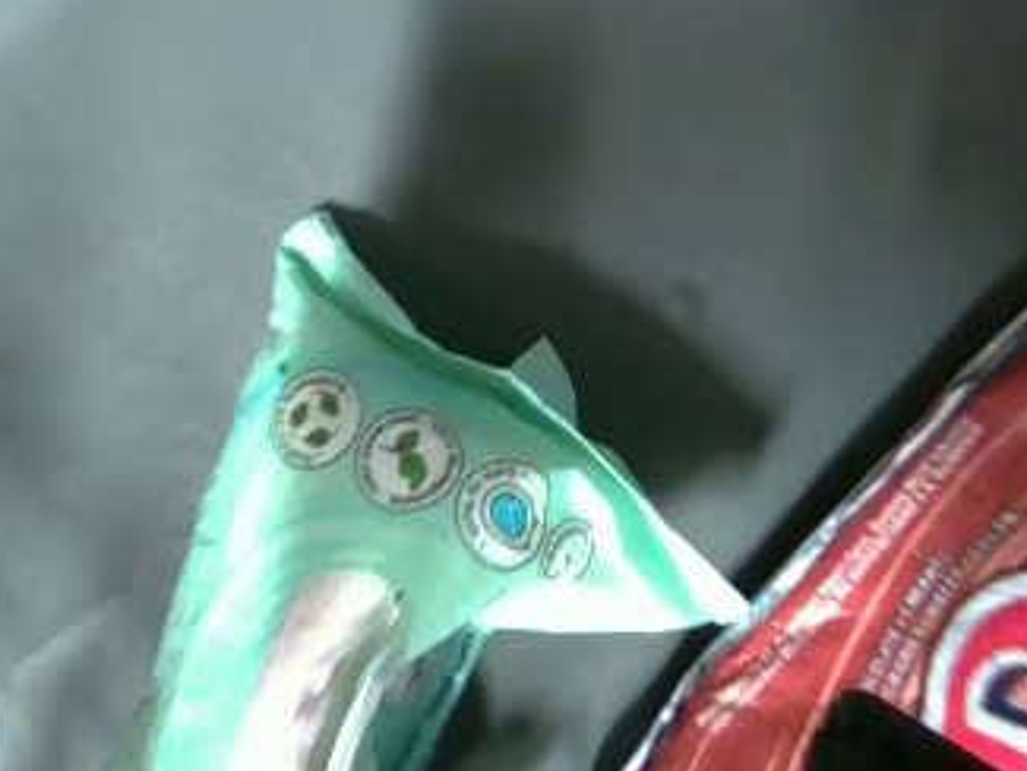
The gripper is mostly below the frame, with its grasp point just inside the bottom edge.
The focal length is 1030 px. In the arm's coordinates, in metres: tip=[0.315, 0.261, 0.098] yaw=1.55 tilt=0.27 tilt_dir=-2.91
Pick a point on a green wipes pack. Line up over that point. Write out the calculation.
Green wipes pack: pixel (418, 522)
Spot straight below the gripper: (407, 592)
Error right in the picture ≈ 0.002 m
Error up in the picture ≈ 0.009 m
Picture right, in the arm's axes = (cos(yaw), sin(yaw)) = (cos(1.55), sin(1.55)) = (0.021, 1.000)
Picture up, in the arm's axes = (-sin(yaw), cos(yaw)) = (-1.000, 0.021)
Move = error right × picture right + error up × picture up = 0.002 × (0.021, 1.000) + 0.009 × (-1.000, 0.021) = (-0.009, 0.002) m
Target = tip + move = (0.315, 0.261) + (-0.009, 0.002) = (0.306, 0.263) m
Length of the move = √((-0.009)² + 0.002²) = 0.009 m
Lined up to begin with (within 0.02 m)? 0.009 < 0.02, so yes
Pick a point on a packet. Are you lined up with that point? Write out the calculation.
Packet: pixel (1006, 573)
Spot straight below the gripper: (407, 592)
Error right in the picture ≈ 0.081 m
Error up in the picture ≈ 0.001 m
Picture right, in the arm's axes = (cos(yaw), sin(yaw)) = (cos(1.55), sin(1.55)) = (0.021, 1.000)
Picture up, in the arm's axes = (-sin(yaw), cos(yaw)) = (-1.000, 0.021)
Move = error right × picture right + error up × picture up = 0.081 × (0.021, 1.000) + 0.001 × (-1.000, 0.021) = (0.001, 0.081) m
Target = tip + move = (0.315, 0.261) + (0.001, 0.081) = (0.316, 0.342) m
Length of the move = √(0.001² + 0.081²) = 0.081 m
Lined up (within 0.02 m)? 0.081 ≥ 0.02, so no
